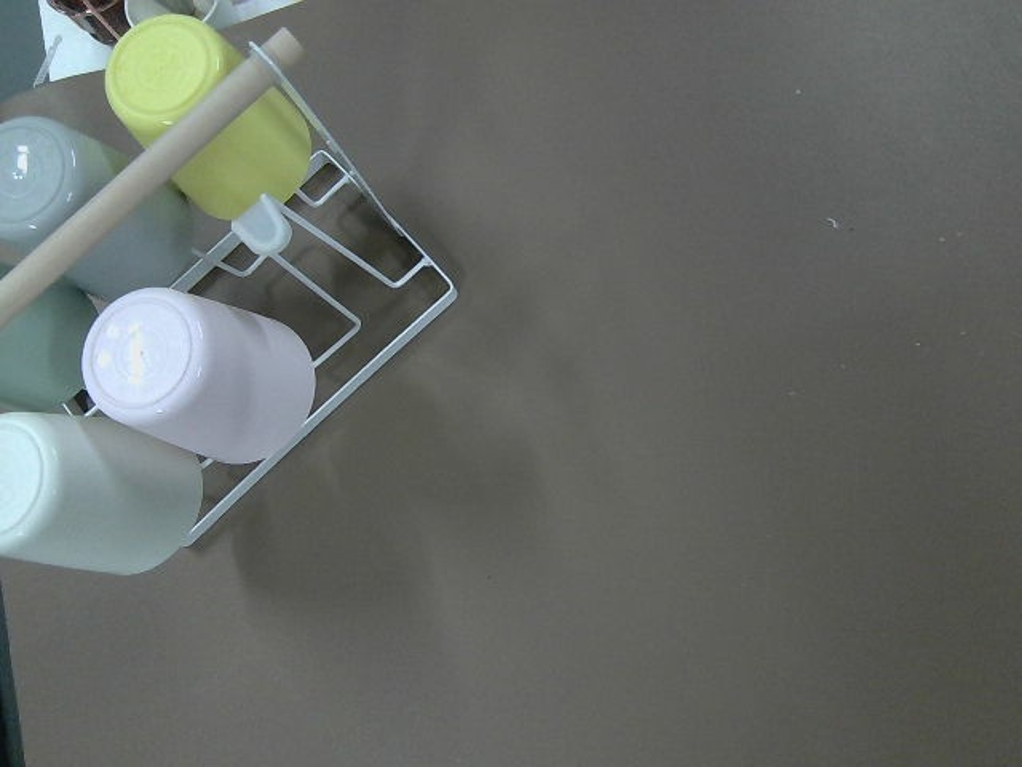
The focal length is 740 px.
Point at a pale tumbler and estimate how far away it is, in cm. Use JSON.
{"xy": [211, 376], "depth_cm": 29.6}
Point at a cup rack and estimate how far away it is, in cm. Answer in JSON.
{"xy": [417, 291], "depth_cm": 45.7}
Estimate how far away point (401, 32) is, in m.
0.49
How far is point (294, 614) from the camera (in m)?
0.43
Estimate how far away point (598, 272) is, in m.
0.45
